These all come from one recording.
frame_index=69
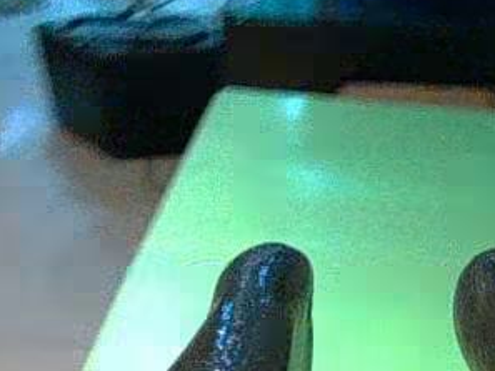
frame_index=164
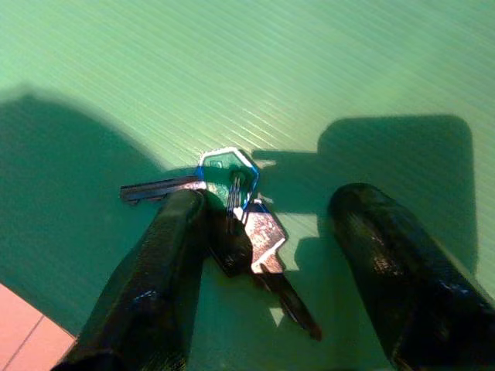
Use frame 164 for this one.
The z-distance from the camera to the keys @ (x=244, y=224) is 10 centimetres.
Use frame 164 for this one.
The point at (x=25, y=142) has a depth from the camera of 11 centimetres.
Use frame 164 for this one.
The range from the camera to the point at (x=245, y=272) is 10 centimetres.
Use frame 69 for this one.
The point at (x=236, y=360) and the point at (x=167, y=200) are 52 centimetres apart.
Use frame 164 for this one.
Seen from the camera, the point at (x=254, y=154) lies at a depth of 11 centimetres.
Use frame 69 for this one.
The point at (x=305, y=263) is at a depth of 10 centimetres.
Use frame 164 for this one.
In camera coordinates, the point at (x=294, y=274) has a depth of 10 centimetres.
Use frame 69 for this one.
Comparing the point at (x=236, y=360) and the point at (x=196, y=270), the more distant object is the point at (x=196, y=270).
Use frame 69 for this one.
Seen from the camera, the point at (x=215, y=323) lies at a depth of 8 centimetres.
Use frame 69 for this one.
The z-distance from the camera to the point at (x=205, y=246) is 53 centimetres.
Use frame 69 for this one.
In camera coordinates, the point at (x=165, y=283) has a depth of 49 centimetres.
